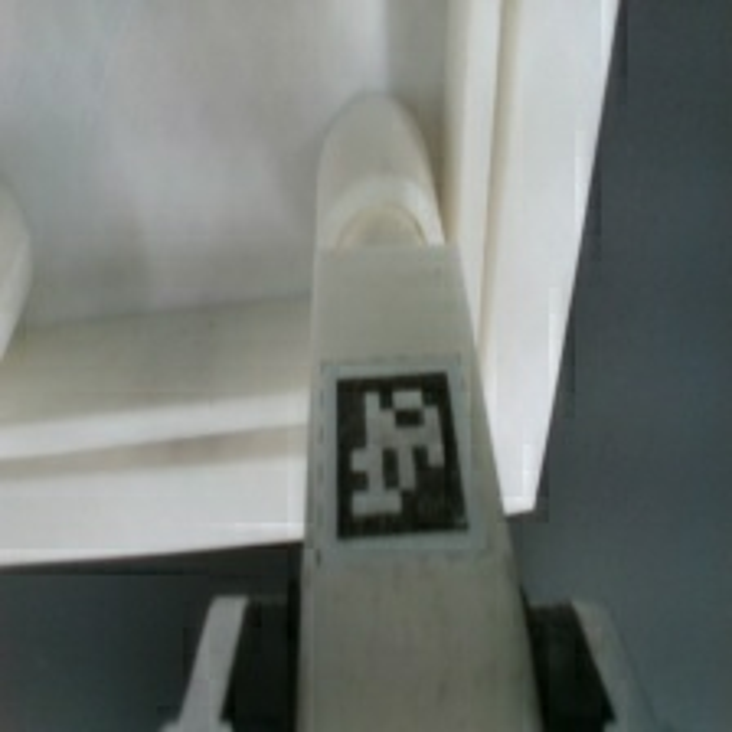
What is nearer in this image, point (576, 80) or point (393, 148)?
point (576, 80)

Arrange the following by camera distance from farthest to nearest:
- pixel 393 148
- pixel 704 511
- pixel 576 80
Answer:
pixel 704 511 → pixel 393 148 → pixel 576 80

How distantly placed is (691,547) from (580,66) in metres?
0.163

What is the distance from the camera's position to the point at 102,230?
153 mm

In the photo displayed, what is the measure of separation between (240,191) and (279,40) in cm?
2.8

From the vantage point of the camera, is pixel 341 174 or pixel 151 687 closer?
pixel 341 174

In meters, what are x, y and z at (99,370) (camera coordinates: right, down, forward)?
(-0.083, 0.002, 0.158)

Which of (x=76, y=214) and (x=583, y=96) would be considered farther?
(x=76, y=214)

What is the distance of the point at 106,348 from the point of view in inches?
6.33

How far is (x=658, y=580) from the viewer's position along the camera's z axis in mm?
230

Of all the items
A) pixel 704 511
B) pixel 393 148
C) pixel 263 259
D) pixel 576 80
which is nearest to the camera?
pixel 576 80

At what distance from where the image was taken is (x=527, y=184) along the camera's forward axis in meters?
0.125

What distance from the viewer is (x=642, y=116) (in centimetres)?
15.1

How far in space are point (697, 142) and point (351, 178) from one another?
105 mm

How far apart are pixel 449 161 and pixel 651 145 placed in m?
0.063

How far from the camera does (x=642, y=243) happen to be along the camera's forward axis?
0.166 m

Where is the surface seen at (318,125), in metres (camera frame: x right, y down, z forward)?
(-0.015, -0.037, 0.145)

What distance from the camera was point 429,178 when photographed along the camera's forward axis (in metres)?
0.142

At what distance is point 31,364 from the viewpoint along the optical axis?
0.524ft

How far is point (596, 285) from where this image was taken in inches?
6.73

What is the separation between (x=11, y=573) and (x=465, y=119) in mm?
196

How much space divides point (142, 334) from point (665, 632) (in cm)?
23.8

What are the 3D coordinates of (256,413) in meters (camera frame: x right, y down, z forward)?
(-0.034, 0.009, 0.153)
